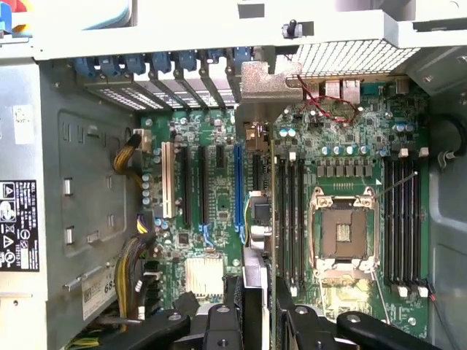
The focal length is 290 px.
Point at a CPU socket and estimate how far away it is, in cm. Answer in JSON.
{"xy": [343, 222], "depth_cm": 31.8}
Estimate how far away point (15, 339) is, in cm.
20.2
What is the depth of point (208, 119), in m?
0.33
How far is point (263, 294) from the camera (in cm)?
12.9
